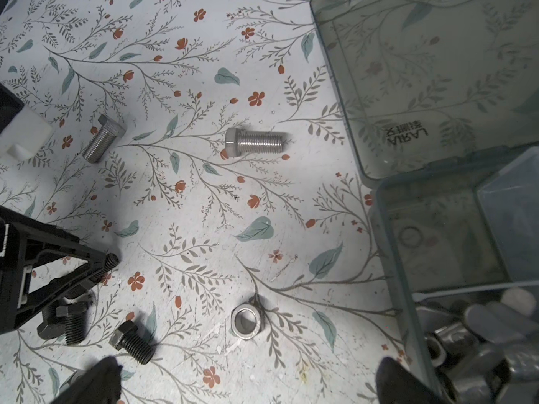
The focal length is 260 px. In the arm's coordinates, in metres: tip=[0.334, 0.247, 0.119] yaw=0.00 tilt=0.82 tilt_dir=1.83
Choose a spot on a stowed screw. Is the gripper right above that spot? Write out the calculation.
Stowed screw: at (125, 339)
Going straight down, the gripper lands at: (284, 341)
Gap right in the image ≈ -0.128 m
Gap up in the image ≈ 0.001 m
Image right, in the arm's axes = (cos(yaw), sin(yaw)) = (cos(0.00), sin(0.00)) = (1.000, 0.000)
Image up, in the arm's axes = (-sin(yaw), cos(yaw)) = (0.000, 1.000)
Move = gap right × image right + gap up × image up = -0.128 × (1.000, 0.000) + 0.001 × (0.000, 1.000) = (-0.128, 0.001) m
Target = tip + move = (0.334, 0.247) + (-0.128, 0.001) = (0.206, 0.248) m
Length of the move = √((-0.128)² + 0.001²) = 0.128 m
Lined up (within 0.02 m)? 0.128 ≥ 0.02, so no
